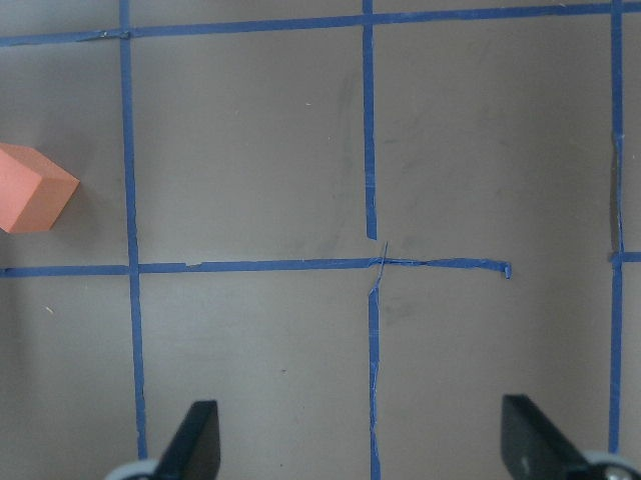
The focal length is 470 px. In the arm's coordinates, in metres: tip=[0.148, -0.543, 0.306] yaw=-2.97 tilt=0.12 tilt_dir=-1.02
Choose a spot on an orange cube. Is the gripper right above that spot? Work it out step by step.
Orange cube: pixel (36, 189)
Going straight down, the gripper lands at: (352, 301)
Error right in the image ≈ -0.283 m
Error up in the image ≈ 0.115 m
Image right, in the arm's axes = (cos(yaw), sin(yaw)) = (cos(-2.97), sin(-2.97)) = (-0.985, -0.171)
Image up, in the arm's axes = (-sin(yaw), cos(yaw)) = (0.171, -0.985)
Move = error right × image right + error up × image up = -0.283 × (-0.985, -0.171) + 0.115 × (0.171, -0.985) = (0.298, -0.065) m
Target = tip + move = (0.148, -0.543) + (0.298, -0.065) = (0.446, -0.608) m
Distance to move = √(0.298² + (-0.065)²) = 0.305 m
Lined up (within 0.02 m)? 0.305 ≥ 0.02, so no
